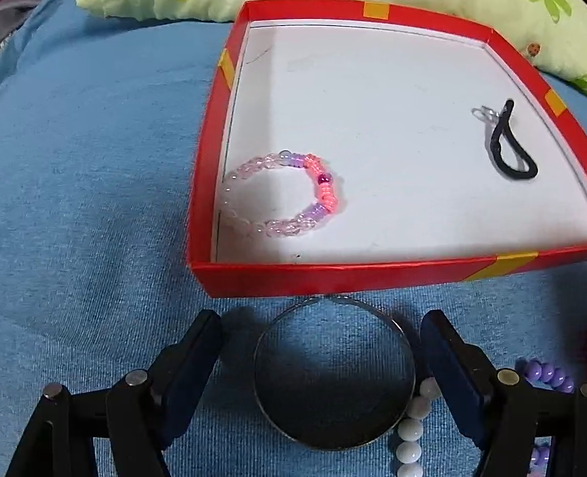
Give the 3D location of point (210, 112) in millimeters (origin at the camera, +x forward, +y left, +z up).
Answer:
(135, 40, 58)

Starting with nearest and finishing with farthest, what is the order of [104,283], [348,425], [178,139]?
[348,425]
[104,283]
[178,139]

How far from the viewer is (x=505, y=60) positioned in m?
0.213

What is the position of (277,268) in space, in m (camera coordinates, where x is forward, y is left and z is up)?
(0.096, 0.005, -0.009)

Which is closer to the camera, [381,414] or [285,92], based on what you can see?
[381,414]

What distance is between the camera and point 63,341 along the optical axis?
4.19 inches

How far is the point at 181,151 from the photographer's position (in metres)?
0.159

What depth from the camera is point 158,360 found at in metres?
0.080

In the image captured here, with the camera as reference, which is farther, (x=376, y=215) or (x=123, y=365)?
(x=376, y=215)

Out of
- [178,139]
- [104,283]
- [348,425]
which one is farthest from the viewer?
[178,139]

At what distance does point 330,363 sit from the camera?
0.356 feet

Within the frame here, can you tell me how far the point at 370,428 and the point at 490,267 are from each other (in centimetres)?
7.7

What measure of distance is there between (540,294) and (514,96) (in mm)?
174

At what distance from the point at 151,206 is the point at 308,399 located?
0.362 feet

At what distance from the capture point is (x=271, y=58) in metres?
0.200

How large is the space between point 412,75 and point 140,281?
21.4 cm

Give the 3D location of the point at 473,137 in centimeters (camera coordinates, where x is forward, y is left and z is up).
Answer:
(16.3, -11.0, 6.2)

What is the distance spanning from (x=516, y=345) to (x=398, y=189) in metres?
0.093

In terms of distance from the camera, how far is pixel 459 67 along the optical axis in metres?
0.205

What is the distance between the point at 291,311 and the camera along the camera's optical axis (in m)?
0.118

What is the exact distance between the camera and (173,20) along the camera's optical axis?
10.12 inches

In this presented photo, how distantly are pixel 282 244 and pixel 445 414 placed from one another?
9.5cm
